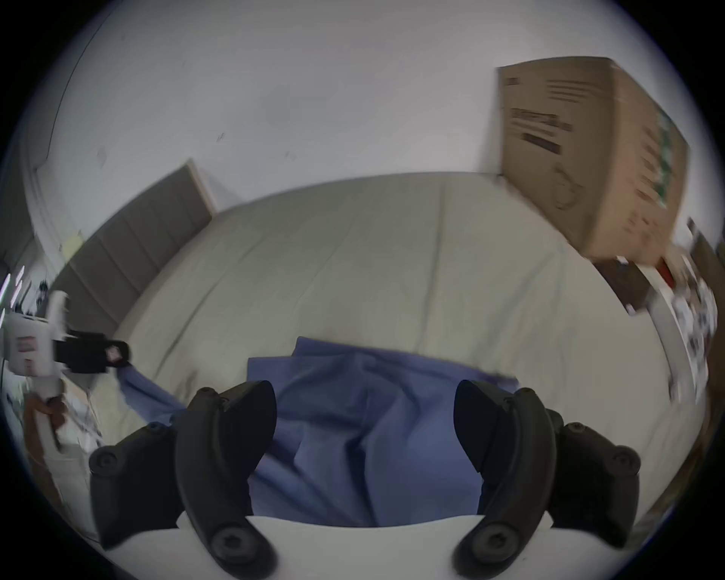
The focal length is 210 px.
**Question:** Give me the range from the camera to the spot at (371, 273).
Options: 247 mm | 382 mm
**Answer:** 382 mm

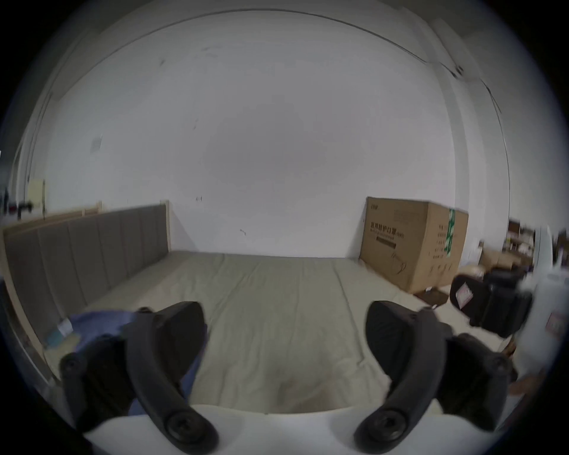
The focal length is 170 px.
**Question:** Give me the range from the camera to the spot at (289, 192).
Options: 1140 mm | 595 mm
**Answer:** 1140 mm

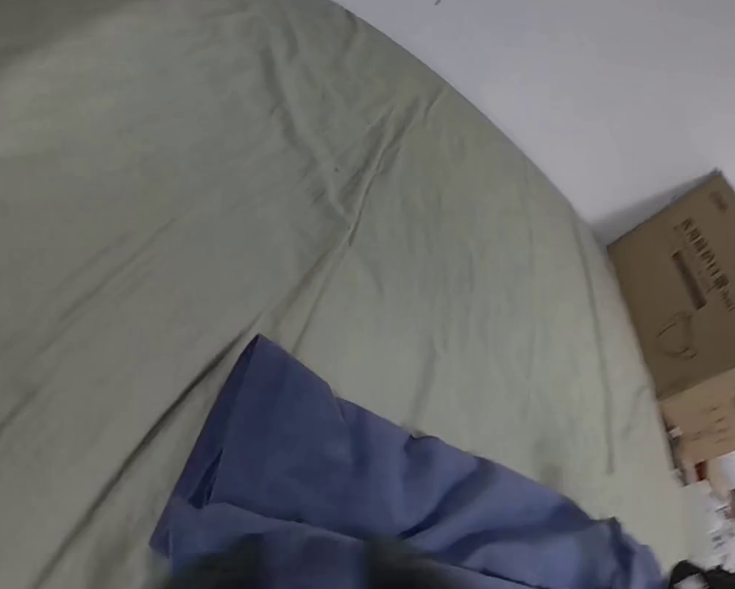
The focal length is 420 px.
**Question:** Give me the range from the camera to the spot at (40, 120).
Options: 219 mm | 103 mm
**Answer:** 219 mm

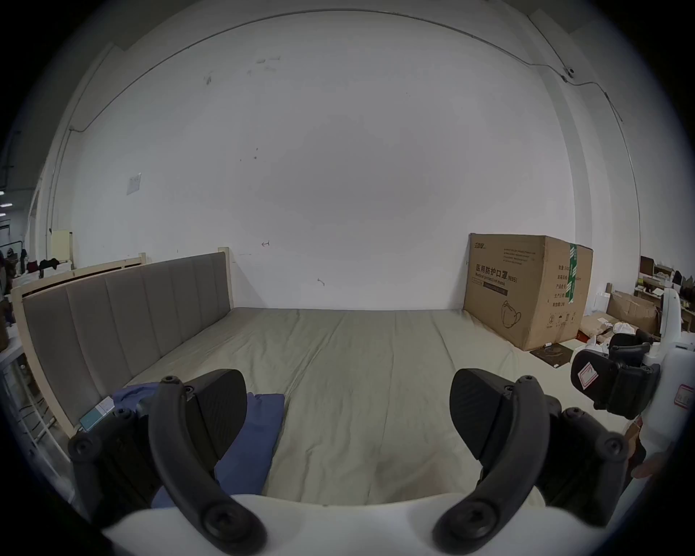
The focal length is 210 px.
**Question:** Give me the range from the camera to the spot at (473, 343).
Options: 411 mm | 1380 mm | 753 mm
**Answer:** 753 mm

